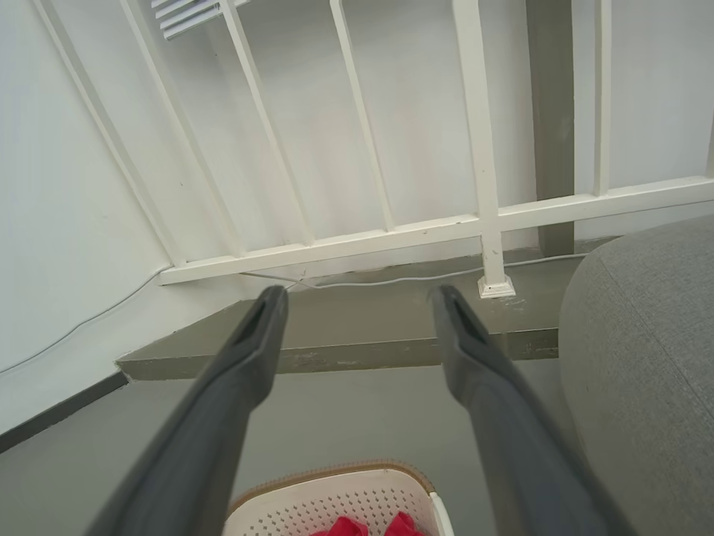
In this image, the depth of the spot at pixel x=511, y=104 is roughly 0.856 meters.
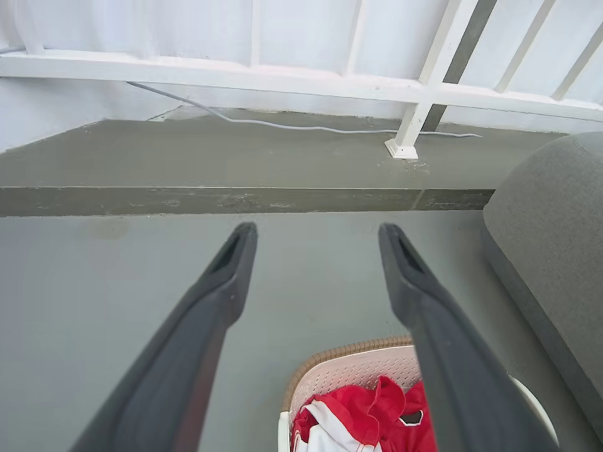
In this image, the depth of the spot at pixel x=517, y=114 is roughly 0.976 meters.
